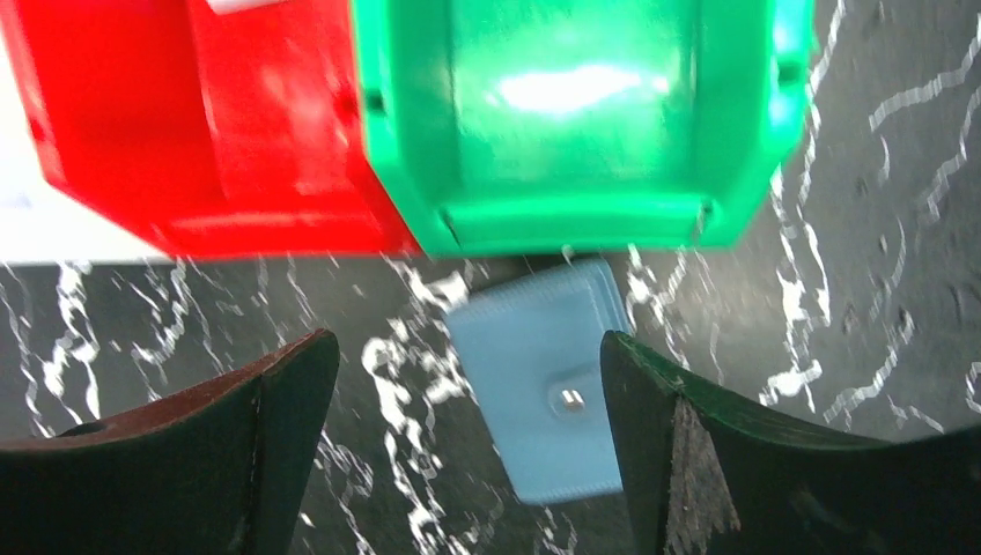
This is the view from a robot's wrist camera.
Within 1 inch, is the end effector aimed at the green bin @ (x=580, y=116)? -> No
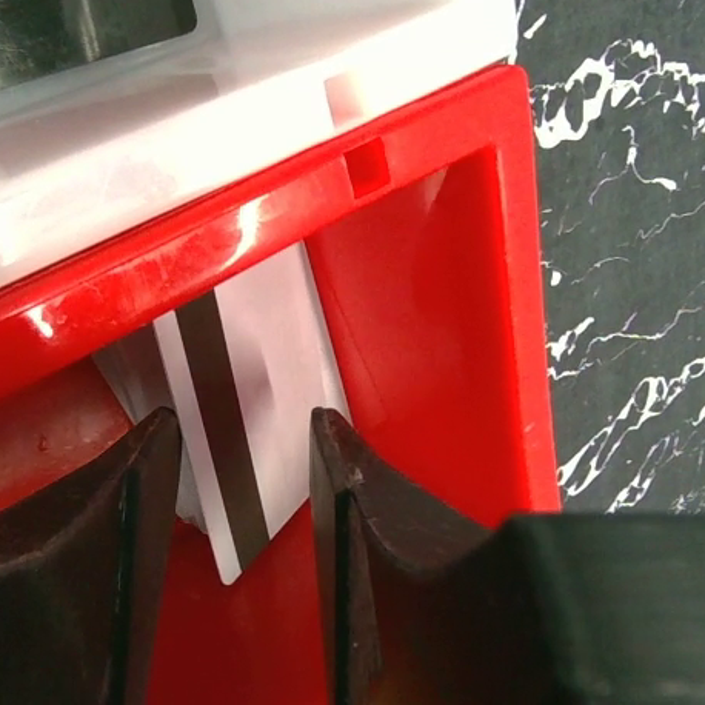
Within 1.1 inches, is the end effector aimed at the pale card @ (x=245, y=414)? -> Yes
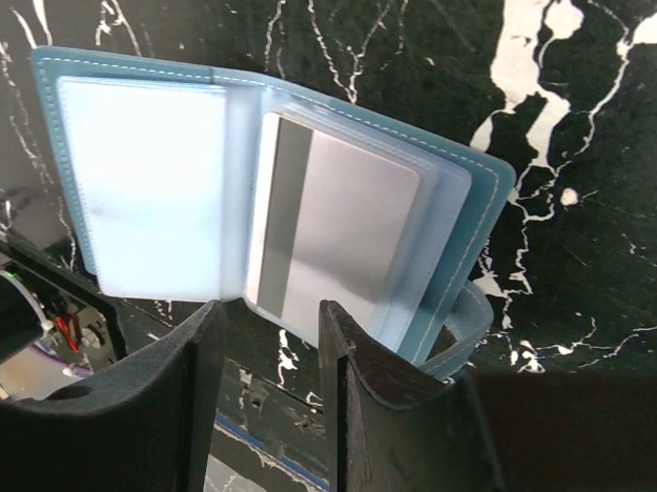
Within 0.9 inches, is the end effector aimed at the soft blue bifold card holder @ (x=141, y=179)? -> No
